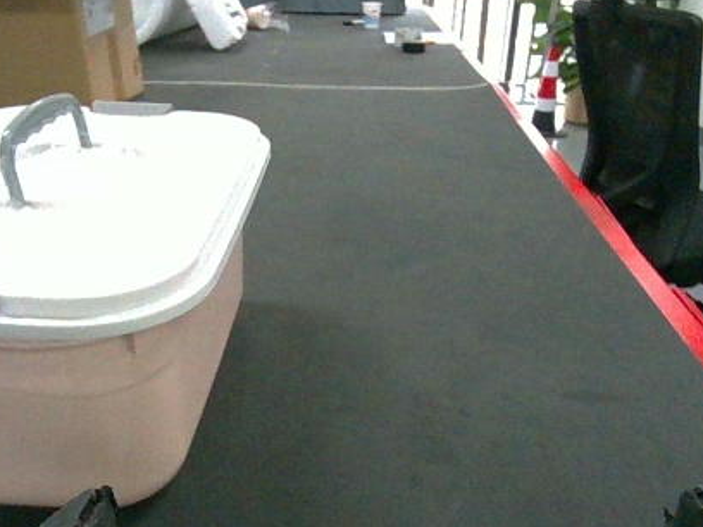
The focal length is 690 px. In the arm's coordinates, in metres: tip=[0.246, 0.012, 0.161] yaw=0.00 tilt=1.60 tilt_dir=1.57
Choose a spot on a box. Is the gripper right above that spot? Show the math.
Box: pixel (4, 390)
Going straight down, the gripper lands: below the image
Offset right in the image ≈ -0.167 m
Offset up in the image ≈ 0.203 m
Image right, in the arm's axes = (cos(yaw), sin(yaw)) = (cos(0.00), sin(0.00)) = (1.000, 0.000)
Image up, in the arm's axes = (-sin(yaw), cos(yaw)) = (0.000, 1.000)
Move = offset right × image right + offset up × image up = -0.167 × (1.000, 0.000) + 0.203 × (0.000, 1.000) = (-0.167, 0.203) m
Goal = tip + move = (0.246, 0.012) + (-0.167, 0.203) = (0.079, 0.215) m
Distance to move = √((-0.167)² + 0.203²) = 0.263 m
Lined up (within 0.02 m)? 0.263 ≥ 0.02, so no
